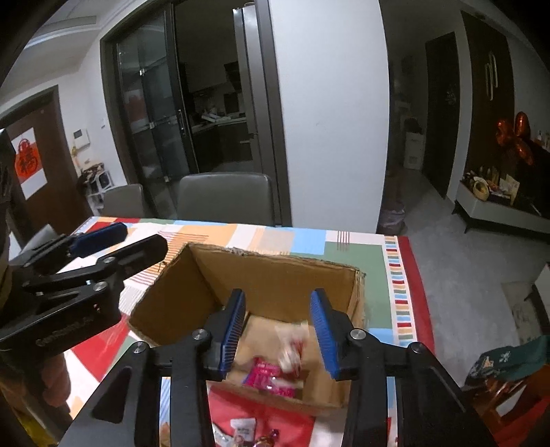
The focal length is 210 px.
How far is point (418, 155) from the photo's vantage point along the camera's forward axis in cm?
253.5

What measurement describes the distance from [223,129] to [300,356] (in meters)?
3.54

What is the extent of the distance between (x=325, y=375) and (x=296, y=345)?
6.3 cm

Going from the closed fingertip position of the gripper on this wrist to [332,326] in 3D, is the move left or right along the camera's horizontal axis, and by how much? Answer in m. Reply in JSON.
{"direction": "right", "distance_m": 0.023}

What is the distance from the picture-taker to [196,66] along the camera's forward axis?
2.56 m

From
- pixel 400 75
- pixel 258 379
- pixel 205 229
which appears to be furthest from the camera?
pixel 400 75

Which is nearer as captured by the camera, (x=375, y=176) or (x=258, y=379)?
(x=258, y=379)

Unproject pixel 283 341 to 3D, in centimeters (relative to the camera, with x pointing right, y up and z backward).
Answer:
(0.8, -15.5, -28.9)

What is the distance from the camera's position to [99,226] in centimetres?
72.2

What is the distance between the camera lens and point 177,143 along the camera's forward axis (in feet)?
4.61

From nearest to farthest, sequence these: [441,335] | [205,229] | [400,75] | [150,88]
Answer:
[205,229]
[441,335]
[150,88]
[400,75]

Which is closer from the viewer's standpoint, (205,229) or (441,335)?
(205,229)

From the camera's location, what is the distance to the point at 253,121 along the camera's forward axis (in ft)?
4.39

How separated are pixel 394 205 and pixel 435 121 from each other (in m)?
1.82

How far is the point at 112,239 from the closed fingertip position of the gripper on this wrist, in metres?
0.15

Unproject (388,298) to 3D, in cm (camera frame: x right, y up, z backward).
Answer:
(20.0, -11.2, -33.8)

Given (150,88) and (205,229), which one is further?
(150,88)

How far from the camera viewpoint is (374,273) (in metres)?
0.39

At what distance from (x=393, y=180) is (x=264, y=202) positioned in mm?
1336

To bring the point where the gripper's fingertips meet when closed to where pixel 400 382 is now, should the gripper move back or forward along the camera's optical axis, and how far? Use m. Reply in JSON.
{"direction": "back", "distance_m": 0.070}

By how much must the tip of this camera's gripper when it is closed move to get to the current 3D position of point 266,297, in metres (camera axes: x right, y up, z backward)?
(-0.017, -0.049, -0.162)

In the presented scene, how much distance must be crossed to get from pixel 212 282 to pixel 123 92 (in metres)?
2.02

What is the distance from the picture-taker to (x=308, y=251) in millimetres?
466

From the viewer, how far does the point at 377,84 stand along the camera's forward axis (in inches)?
31.23

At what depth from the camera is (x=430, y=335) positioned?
25.6 centimetres

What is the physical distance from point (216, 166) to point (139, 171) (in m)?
1.80

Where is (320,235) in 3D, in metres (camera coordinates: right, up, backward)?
(0.101, 0.004, -0.506)
